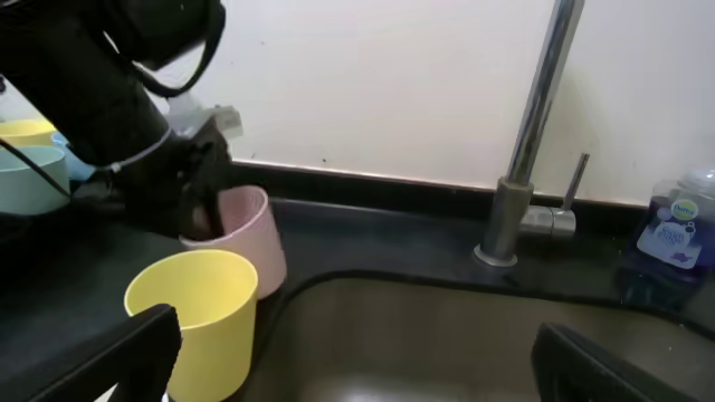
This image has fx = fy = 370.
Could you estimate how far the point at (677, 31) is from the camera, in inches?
16.4 in
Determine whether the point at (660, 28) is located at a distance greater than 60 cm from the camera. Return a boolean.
false
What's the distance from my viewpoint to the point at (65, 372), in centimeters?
6.4 cm
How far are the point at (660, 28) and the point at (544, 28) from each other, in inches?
5.1 in
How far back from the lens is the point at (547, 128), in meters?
0.472 m
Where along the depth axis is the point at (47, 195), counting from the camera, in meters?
0.374 m
